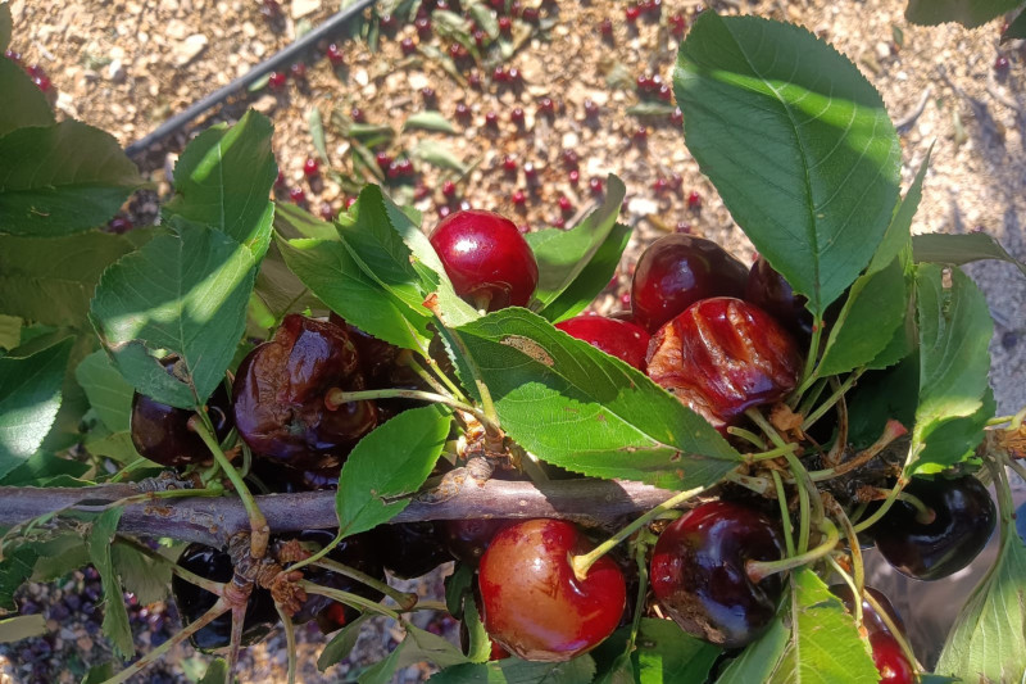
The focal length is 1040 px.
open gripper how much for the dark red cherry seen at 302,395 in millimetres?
About 27 mm
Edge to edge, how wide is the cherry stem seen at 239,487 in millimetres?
About 2 mm
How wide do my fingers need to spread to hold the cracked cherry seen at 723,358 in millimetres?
About 26 mm
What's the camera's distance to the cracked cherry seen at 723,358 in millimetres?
About 177 mm
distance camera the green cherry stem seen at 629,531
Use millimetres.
About 177 mm
